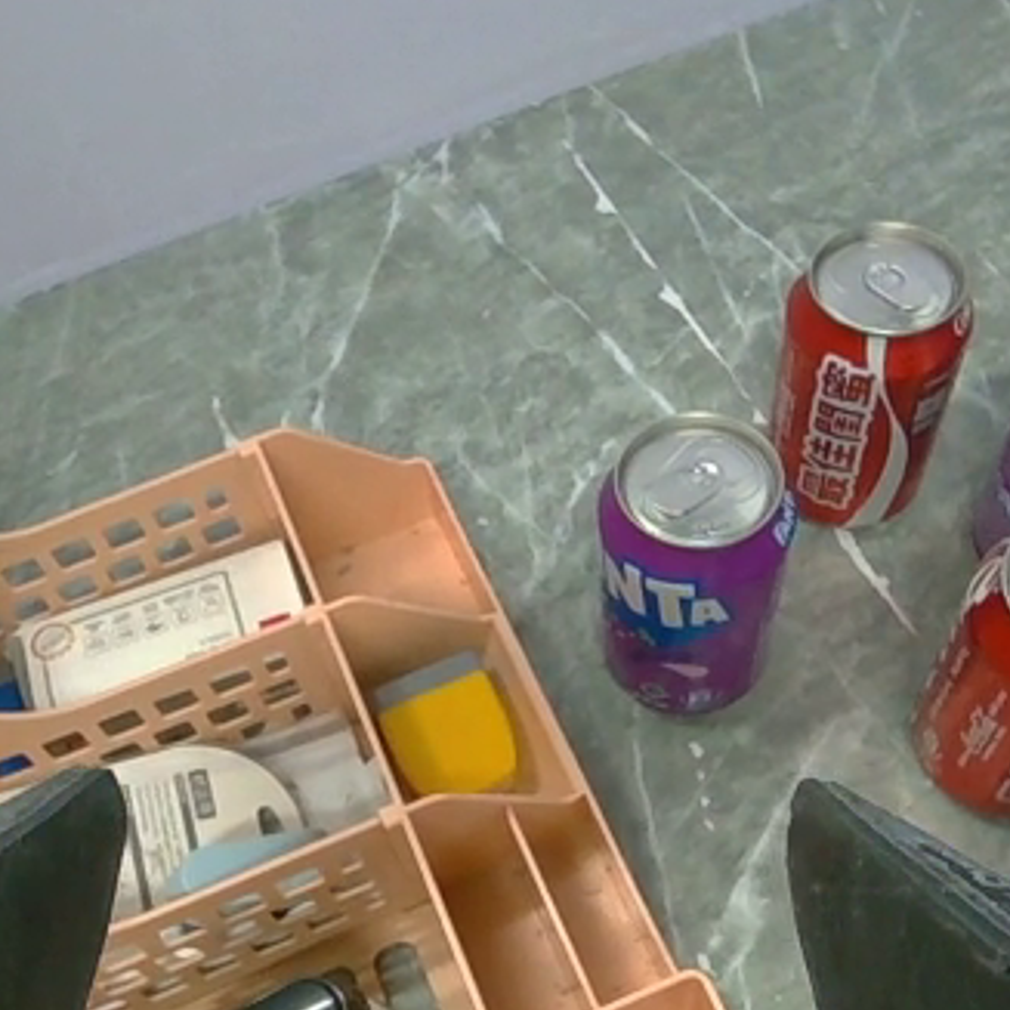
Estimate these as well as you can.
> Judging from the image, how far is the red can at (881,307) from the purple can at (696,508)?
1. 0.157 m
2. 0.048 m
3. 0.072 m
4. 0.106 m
4
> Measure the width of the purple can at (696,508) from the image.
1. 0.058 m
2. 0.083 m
1
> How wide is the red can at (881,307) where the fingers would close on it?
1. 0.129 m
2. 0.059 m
2
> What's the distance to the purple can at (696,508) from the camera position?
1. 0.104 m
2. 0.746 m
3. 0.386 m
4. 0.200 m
3
